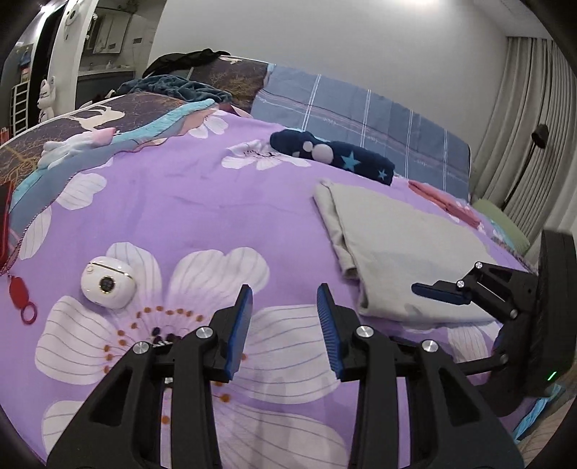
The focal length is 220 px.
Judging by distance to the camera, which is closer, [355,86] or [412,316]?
[412,316]

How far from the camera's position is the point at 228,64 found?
98.4cm

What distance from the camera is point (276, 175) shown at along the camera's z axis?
0.390 m

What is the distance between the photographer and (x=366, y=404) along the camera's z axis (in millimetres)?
46

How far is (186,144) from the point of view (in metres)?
0.453

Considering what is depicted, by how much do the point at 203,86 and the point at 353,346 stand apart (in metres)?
1.262

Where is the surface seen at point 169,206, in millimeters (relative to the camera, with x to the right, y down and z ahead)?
(-148, -35, 251)

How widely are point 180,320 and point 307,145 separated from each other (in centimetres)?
55.6

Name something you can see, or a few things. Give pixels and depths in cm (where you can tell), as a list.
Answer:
- white round case (107, 282): 13.3 cm
- navy star-patterned roll (335, 155): 57.2 cm
- purple flowered bedspread (173, 202): 26.2 cm
- grey folded garment (400, 249): 27.5 cm
- red tag (20, 294)
- plaid pillow (361, 112): 104.3 cm

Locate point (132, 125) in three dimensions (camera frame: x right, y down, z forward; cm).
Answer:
(-42.1, -29.6, 44.3)

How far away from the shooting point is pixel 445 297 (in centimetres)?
15.8

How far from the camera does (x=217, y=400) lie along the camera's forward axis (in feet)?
0.339

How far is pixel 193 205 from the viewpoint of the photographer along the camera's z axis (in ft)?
0.878

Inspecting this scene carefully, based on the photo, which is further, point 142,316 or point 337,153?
point 337,153

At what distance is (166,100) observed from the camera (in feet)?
1.969

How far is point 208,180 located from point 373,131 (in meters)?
1.035

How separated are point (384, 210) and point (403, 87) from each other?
1327mm

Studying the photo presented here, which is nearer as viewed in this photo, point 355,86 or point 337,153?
point 337,153
